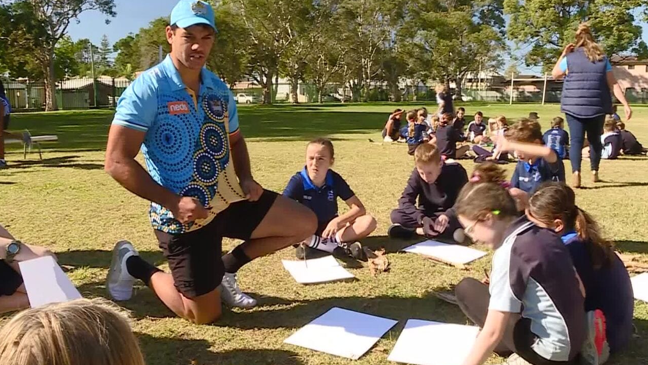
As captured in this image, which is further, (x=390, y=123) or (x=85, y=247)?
(x=390, y=123)

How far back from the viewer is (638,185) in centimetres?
801

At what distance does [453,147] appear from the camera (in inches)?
444

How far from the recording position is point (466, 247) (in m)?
4.93

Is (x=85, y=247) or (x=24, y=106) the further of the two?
(x=24, y=106)

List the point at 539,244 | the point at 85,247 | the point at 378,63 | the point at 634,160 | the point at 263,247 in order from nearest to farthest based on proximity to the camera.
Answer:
1. the point at 539,244
2. the point at 263,247
3. the point at 85,247
4. the point at 634,160
5. the point at 378,63

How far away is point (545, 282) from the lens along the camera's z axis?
2.38 metres

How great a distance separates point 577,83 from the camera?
7.26 m

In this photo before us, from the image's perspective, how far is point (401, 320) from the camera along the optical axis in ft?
11.2

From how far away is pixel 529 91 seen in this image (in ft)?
237

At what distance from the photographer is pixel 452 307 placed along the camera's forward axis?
11.9 feet

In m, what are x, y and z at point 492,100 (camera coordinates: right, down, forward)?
(20.58, -10.06, 67.49)

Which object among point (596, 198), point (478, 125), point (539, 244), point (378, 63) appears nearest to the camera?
point (539, 244)

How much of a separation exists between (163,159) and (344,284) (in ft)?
5.46

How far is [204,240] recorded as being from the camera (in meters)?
3.26

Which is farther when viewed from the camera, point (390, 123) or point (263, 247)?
point (390, 123)

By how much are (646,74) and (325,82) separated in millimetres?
39941

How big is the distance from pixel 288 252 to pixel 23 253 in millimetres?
2463

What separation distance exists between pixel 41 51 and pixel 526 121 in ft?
129

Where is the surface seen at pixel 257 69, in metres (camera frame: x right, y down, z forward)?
(-5.98, -10.15, 50.30)

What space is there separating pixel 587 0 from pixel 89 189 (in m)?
53.0

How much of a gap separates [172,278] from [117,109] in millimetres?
1058

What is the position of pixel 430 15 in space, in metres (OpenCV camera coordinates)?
(10.51, -16.45, 54.65)
